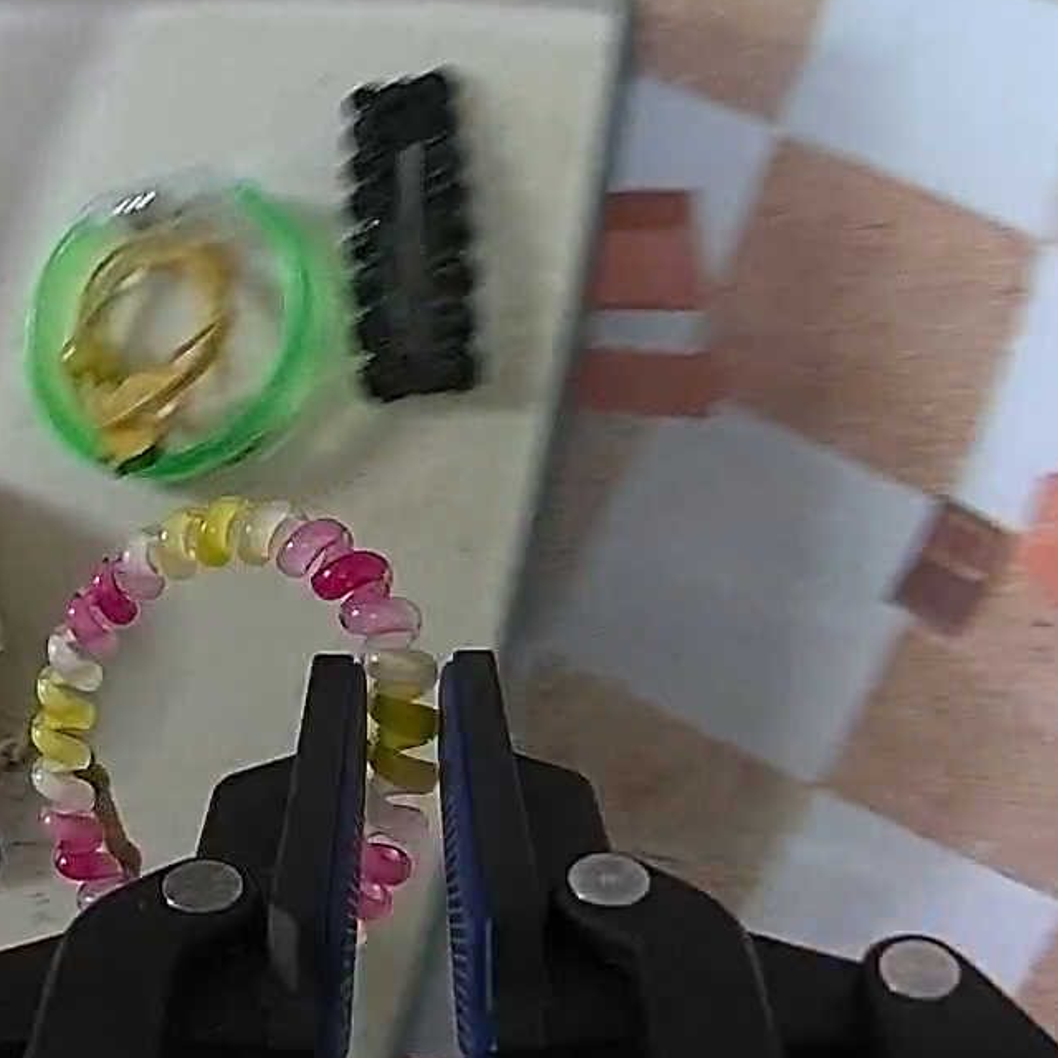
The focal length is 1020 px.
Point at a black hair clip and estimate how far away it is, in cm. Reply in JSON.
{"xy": [405, 166], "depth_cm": 22.6}
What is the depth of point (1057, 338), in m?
0.183
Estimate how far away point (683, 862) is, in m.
0.191
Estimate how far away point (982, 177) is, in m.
0.193
